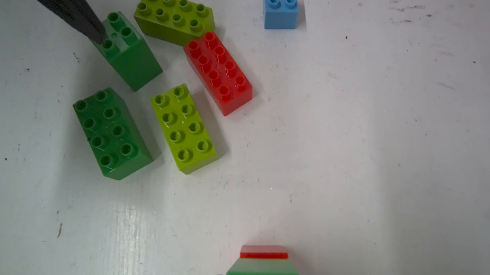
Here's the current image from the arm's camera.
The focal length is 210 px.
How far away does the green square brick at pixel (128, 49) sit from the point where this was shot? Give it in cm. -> 16.3
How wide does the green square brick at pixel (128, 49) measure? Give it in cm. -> 3.2
